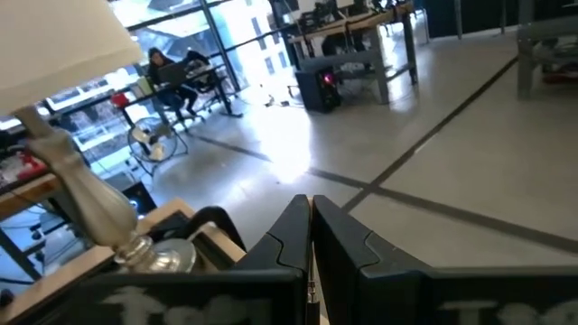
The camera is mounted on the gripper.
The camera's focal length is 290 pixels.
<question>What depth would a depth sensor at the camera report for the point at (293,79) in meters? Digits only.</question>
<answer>4.66</answer>
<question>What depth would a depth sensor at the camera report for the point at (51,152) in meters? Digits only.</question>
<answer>0.29</answer>
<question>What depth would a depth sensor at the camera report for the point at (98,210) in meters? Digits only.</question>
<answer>0.32</answer>
